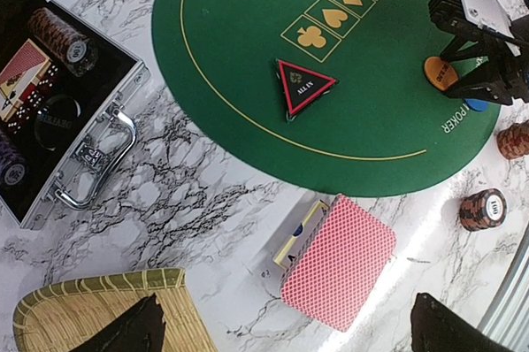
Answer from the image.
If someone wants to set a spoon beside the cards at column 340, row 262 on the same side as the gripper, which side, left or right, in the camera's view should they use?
left
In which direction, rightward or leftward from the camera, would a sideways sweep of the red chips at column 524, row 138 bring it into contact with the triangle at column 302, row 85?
leftward
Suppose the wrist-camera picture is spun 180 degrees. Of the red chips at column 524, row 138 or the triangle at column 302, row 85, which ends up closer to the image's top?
the red chips
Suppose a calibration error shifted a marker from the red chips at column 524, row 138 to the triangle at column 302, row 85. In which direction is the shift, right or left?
left
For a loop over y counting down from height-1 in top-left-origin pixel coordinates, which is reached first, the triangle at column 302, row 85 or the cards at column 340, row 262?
the cards
